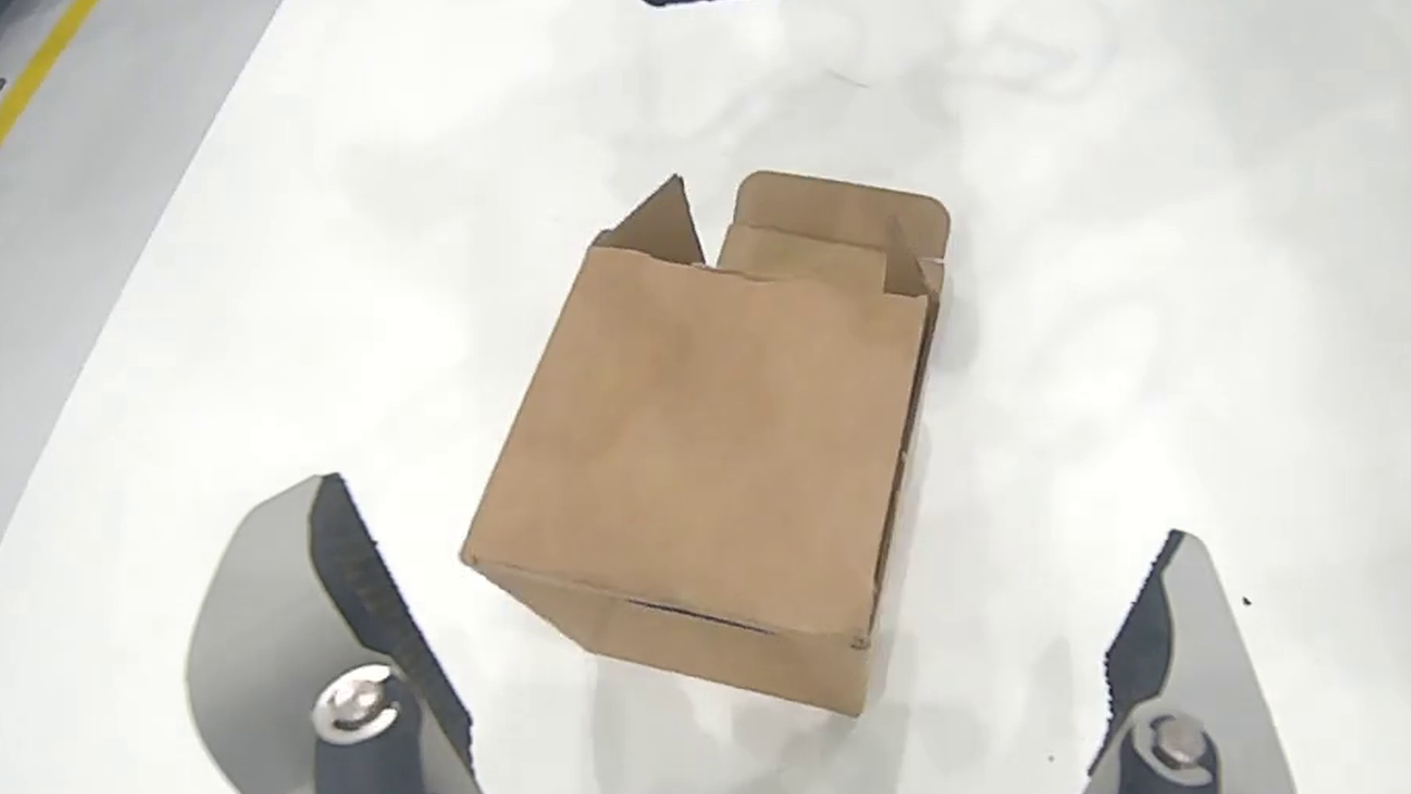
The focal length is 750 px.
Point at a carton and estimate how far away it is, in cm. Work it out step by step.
Pixel: (717, 479)
Edge pixels: (528, 388), (905, 459)
Span in the image = √((905 − 528)² + (459 − 388)²) = 384 px
True span ≈ 8.1 cm
Depth = focal length × true span ÷ span in the image = 750 × 8.1 ÷ 384 = 15.8 cm
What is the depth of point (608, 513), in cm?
14.5
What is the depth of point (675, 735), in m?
0.200
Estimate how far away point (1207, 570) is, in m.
0.110
